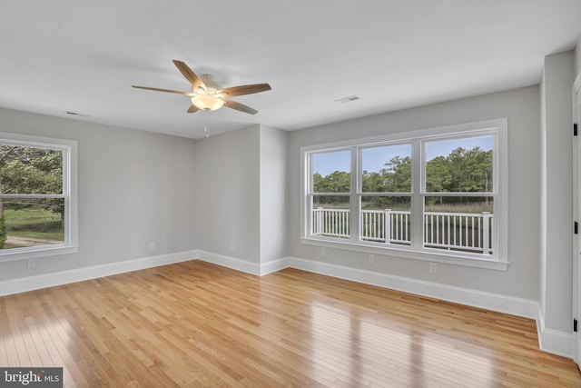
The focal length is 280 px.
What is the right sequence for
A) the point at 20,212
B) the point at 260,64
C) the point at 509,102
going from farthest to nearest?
the point at 20,212, the point at 509,102, the point at 260,64

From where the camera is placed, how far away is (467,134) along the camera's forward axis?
11.4 ft

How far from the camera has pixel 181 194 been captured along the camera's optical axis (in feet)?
18.9

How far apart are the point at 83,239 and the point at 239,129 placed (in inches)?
123

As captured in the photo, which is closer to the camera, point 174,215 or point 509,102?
point 509,102

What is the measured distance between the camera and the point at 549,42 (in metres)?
2.19

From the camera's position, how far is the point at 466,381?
6.65 feet

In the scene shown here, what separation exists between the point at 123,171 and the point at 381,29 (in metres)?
4.71

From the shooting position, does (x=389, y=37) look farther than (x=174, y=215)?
No

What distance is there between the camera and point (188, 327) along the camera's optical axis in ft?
9.43

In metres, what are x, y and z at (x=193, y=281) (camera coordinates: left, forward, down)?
(1.54, 4.42, 1.39)

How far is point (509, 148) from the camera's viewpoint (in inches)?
125

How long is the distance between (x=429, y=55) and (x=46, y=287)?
5.68 metres

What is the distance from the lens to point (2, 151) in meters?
3.88

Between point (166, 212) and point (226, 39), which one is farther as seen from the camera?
point (166, 212)

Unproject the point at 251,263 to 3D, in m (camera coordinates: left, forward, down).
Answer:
(0.69, 4.88, 1.21)

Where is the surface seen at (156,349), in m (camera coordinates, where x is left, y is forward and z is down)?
(1.19, 2.46, 1.38)

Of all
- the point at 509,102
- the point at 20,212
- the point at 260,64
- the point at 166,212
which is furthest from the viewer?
the point at 166,212

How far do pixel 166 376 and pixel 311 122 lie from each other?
383 centimetres

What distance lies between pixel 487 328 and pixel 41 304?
513 centimetres

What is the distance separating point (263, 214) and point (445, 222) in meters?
2.79

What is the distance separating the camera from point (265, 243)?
15.9ft

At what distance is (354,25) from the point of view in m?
1.98
